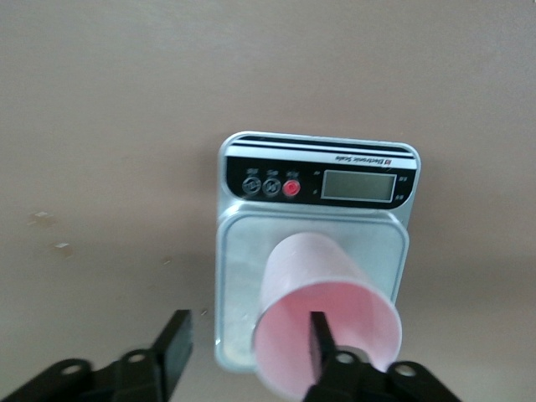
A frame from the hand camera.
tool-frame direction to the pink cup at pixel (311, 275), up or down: up
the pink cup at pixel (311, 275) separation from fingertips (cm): 4.3
